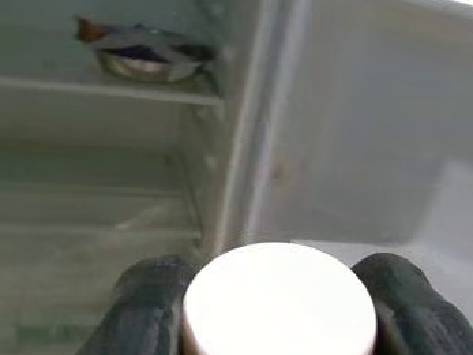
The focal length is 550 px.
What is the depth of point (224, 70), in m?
0.600
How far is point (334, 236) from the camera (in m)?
0.455
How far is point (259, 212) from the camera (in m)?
0.435
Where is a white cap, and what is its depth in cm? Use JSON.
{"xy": [277, 314], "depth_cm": 7.6}
